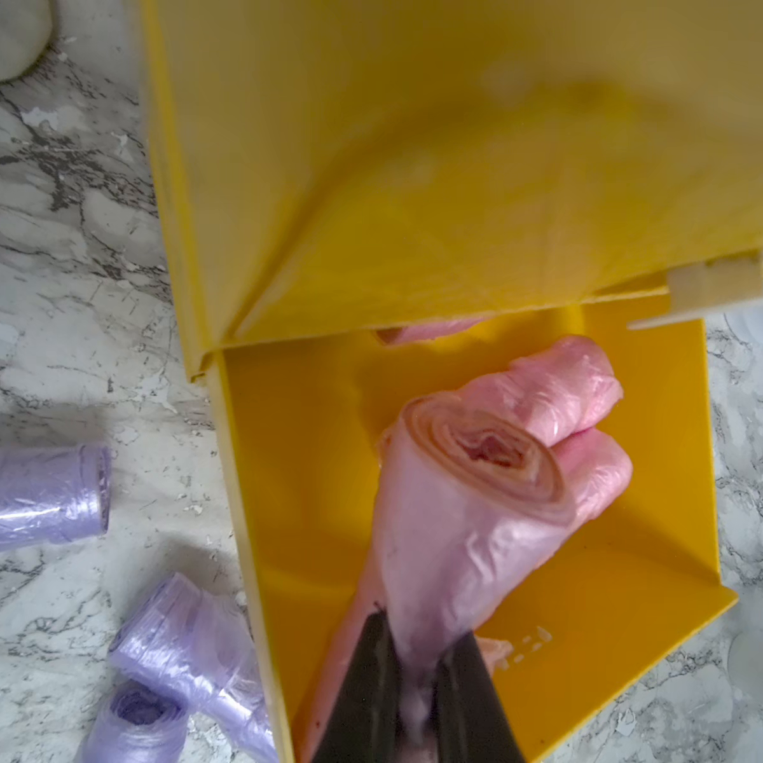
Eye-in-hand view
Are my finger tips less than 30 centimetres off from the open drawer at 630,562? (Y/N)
Y
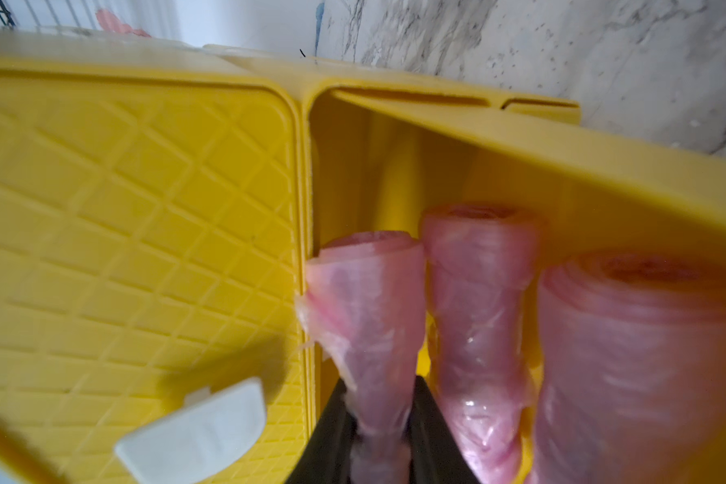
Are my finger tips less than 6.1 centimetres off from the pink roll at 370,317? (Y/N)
Y
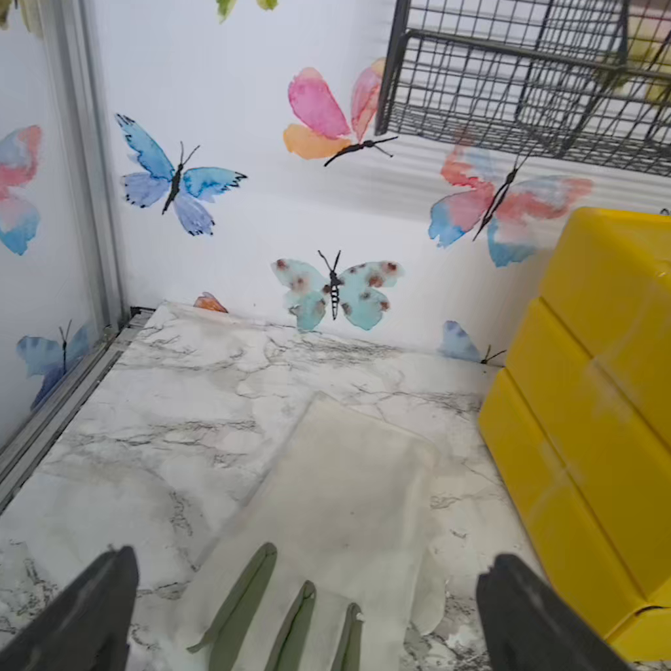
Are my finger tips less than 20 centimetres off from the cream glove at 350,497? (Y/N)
N
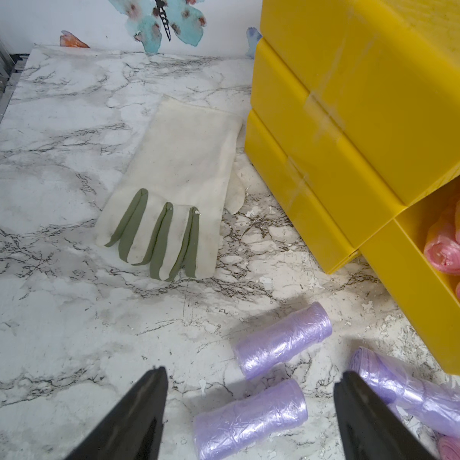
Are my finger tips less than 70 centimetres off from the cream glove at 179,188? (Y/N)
Y
